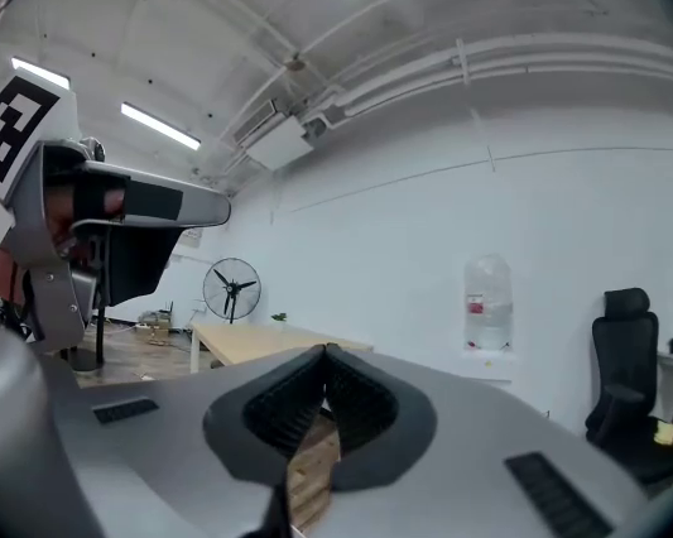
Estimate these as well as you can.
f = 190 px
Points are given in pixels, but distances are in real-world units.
Input: Work out how far point [490, 239] is from point [405, 292].
Output: 0.67m
Input: Let me know the depth of point [293, 240].
Output: 2.18m
Input: Looking at this photo, what's the depth of point [253, 227]?
Output: 2.84m
Input: At what distance from the camera does point [293, 92] appear?
Output: 1.59m
Input: Point [506, 241] vs point [474, 138]: is the first one nearer the camera? (yes/no)
Output: Yes
Input: How far is point [474, 138] away from point [506, 241]?
Output: 0.89m
Input: What depth would a depth sensor at the camera report for point [405, 292]?
Output: 1.33m
Input: Where along the depth axis is point [490, 239], counting from the camera?
Output: 1.03m
